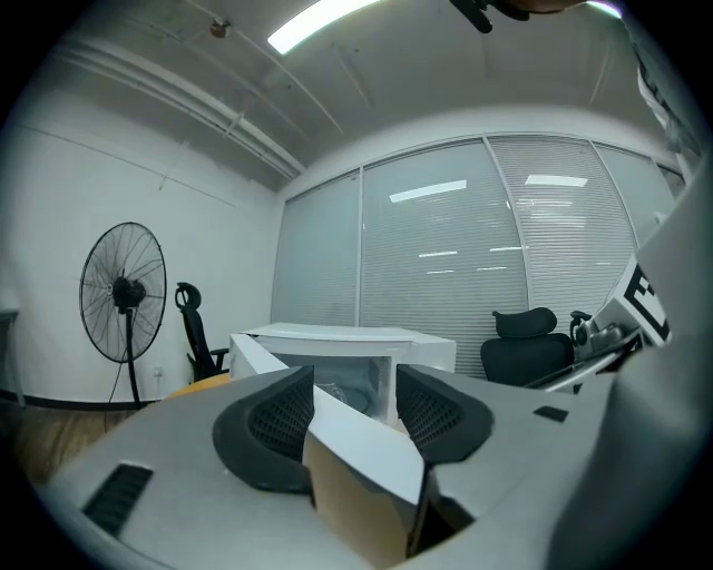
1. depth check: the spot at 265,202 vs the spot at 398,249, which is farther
The spot at 265,202.
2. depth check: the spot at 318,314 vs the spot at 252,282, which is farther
The spot at 252,282.
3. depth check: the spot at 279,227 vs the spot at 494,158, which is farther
The spot at 279,227.
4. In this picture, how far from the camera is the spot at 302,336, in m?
0.31 m.
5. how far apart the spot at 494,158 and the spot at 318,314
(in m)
1.82 m.
